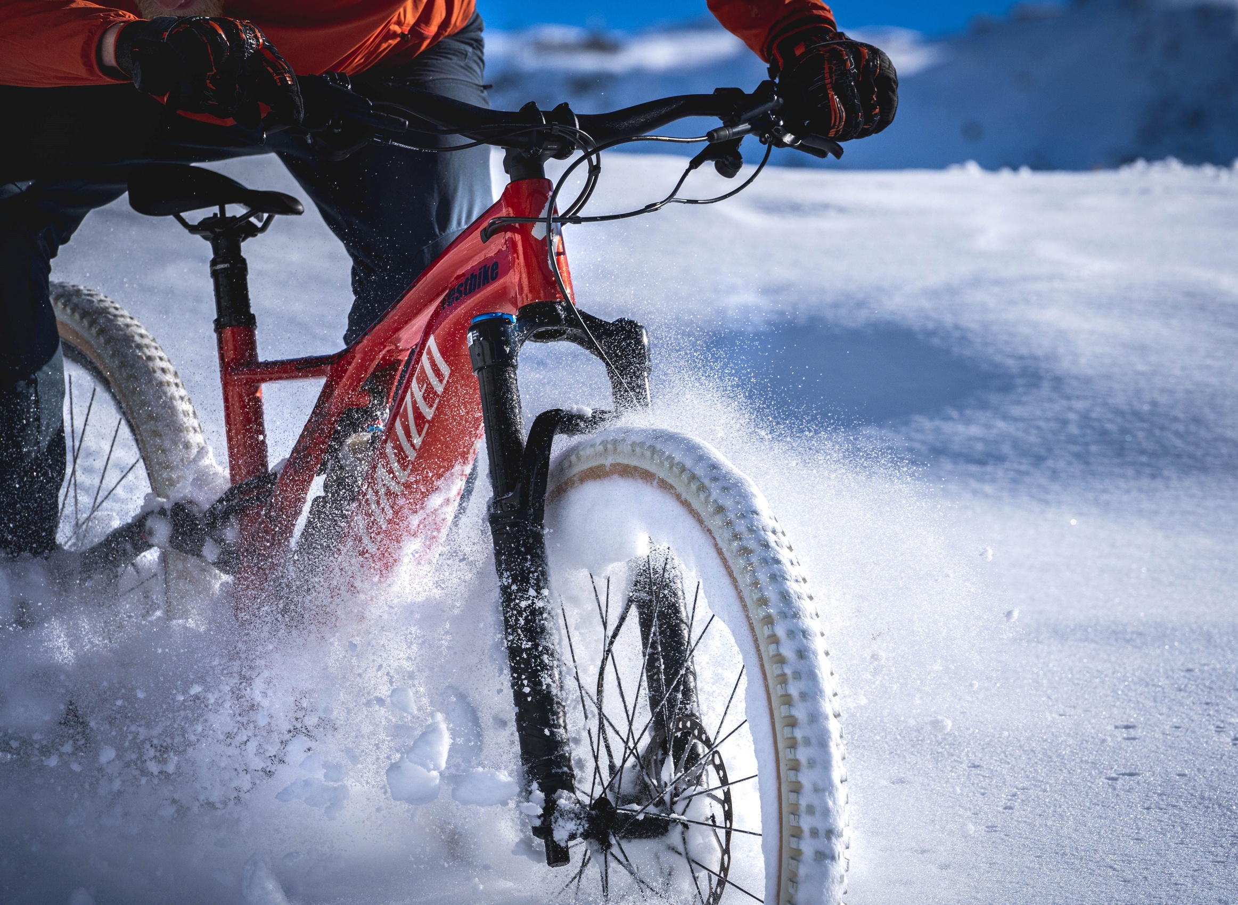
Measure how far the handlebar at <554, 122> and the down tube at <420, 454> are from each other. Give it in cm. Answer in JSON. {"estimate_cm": 52}
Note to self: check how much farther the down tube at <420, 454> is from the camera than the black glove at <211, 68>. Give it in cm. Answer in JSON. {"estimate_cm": 40}
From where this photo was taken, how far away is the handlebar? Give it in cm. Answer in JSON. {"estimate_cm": 131}
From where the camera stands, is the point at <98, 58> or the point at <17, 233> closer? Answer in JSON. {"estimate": "point at <98, 58>"}
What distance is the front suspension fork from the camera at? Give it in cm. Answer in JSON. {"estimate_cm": 141}
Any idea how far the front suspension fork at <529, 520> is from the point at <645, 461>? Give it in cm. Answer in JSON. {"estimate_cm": 16}
